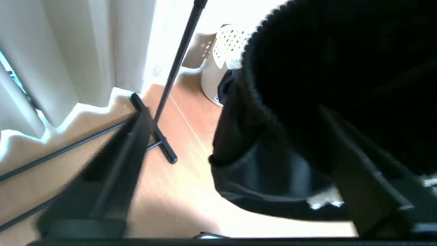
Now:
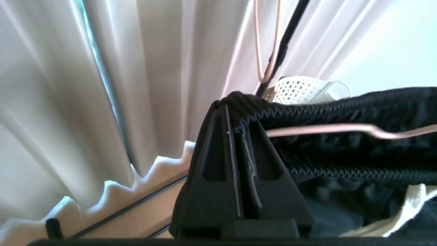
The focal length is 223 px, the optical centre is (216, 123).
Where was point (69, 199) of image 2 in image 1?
out of view
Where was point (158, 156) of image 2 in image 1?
[77, 103]
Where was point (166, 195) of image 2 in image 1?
[88, 146]
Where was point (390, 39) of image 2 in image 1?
out of view
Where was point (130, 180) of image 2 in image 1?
[37, 131]
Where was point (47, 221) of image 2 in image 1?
out of view
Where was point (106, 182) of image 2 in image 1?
[4, 132]
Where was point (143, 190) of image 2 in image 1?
[59, 142]
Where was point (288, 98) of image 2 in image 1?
[232, 49]
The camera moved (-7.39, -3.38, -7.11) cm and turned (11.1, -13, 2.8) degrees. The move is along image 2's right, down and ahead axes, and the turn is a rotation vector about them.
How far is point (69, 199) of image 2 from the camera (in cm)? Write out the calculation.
In image 1: out of view, so can't triangulate
Depth ≈ 98.9 cm
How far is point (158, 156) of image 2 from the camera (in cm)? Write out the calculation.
In image 1: (77, 103)
Lens distortion: small
Corrected for the turn = (77, 103) rotated by (-11.1, 13, -2.8) degrees = (139, 151)
Parallax in x = 139 - 158 = -19 px
Pixels from centre = 139 - 216 = -77 px
Depth = (focal length * move right - pixels from centre * move ahead) / parallax = (223 * (-7.39) - (-77) * (-7.11)) / (-19) = (-1647.97 - 547.47) / (-19) = -2195.44 / (-19) = 115.5 cm
